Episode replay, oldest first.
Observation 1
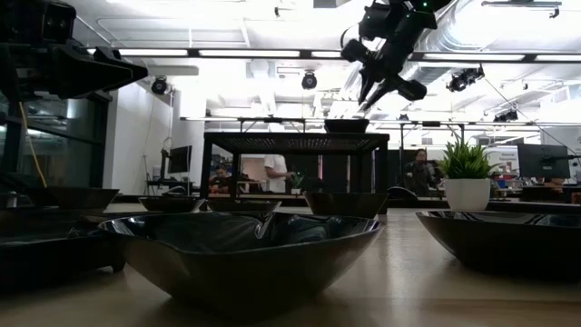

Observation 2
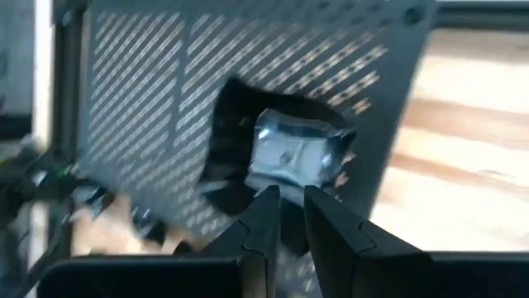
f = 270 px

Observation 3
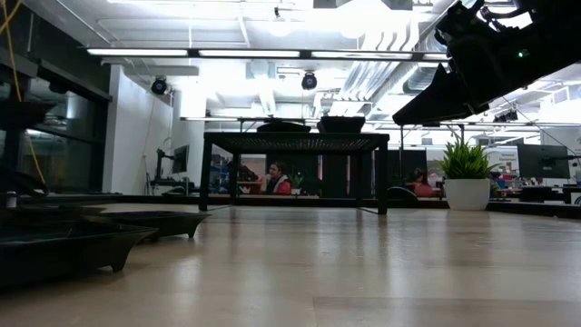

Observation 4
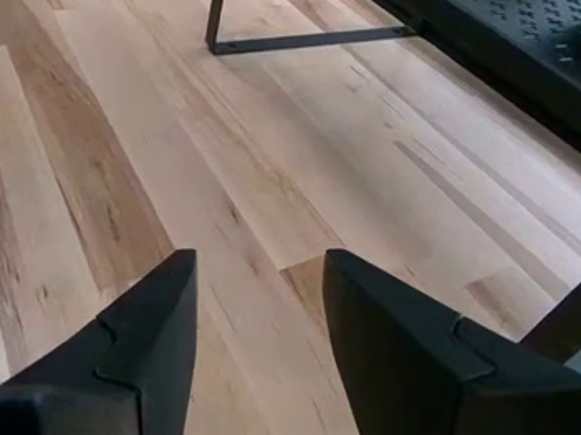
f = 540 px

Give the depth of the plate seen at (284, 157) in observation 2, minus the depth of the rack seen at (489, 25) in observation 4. -2.7 centimetres
